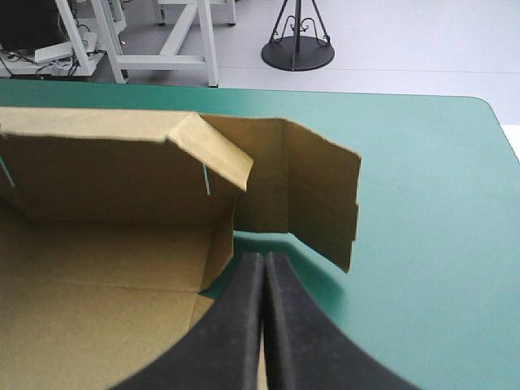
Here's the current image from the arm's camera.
For the fingers to line up with the box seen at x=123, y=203, the hand should shift 17.8 cm to the left.
The axial distance from the jaws to the box is 37.3 cm.
